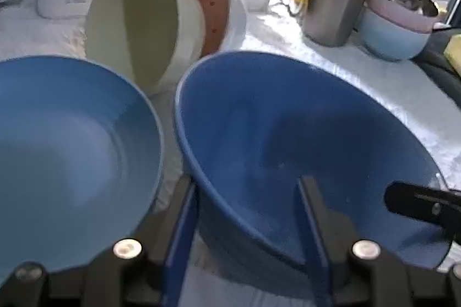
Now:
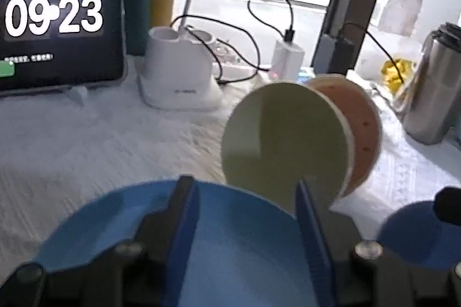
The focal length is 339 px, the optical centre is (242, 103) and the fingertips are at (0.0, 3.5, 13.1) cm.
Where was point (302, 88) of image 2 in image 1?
out of view
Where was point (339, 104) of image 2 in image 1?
out of view
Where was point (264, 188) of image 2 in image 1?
[122, 67]
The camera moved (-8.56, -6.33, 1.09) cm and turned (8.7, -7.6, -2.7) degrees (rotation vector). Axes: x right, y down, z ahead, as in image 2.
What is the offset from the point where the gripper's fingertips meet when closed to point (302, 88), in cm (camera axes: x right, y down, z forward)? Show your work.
Match in image 1: out of view, so can't triangulate
Depth by eye ≈ 25.9 cm
Right of the camera = (x - centre x) · depth / focal length = (302 - 242) · 25.9 / 339 = 4.6 cm
Down from the camera = (y - centre y) · depth / focal length = (88 - 103) · 25.9 / 339 = -1.1 cm
From the fingertips = (right, down, depth) - fingertips = (4.6, -1.1, 25.9) - (0.0, 3.5, 13.1) = (4.6, -4.6, 12.8) cm
Between the fingers? no
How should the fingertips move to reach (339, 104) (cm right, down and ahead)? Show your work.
Match in image 1: out of view, so can't triangulate
Depth by eye ≈ 29.4 cm
Right of the camera ≈ 8.6 cm
Down from the camera ≈ 0.1 cm
From the fingertips = (right, down, depth) - fingertips = (8.6, 0.1, 29.4) - (0.0, 3.5, 13.1) = (8.6, -3.4, 16.3) cm
Between the fingers? no
